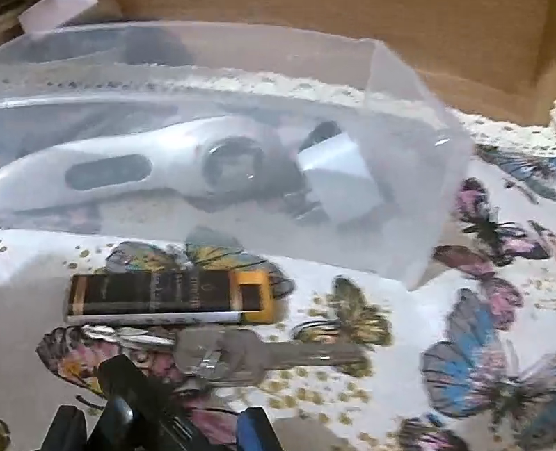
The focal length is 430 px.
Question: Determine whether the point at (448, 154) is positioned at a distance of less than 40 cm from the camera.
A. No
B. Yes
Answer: B. Yes

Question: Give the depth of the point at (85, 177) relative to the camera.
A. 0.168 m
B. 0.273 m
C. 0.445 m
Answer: A. 0.168 m

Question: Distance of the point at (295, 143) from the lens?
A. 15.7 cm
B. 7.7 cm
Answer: A. 15.7 cm

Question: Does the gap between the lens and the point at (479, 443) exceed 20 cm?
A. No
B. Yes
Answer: A. No

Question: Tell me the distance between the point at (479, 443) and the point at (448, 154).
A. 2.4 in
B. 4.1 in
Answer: B. 4.1 in

